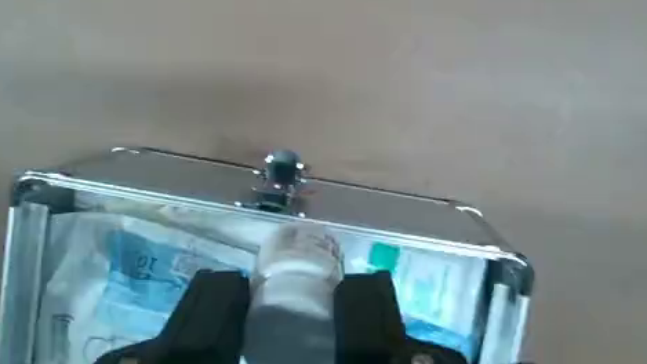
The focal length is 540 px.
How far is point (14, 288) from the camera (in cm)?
26.9
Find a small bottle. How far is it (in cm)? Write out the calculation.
Location: (300, 265)
Opposite edges: (252, 300), (331, 309)
Apparent size = √((331 - 252)² + (309 - 300)²) = 80 px
Actual size ≈ 2.0 cm
Depth = focal length · actual size / apparent size = 540 · 2.0 / 80 = 13.5 cm
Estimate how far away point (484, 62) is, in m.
0.354
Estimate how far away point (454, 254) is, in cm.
25.2
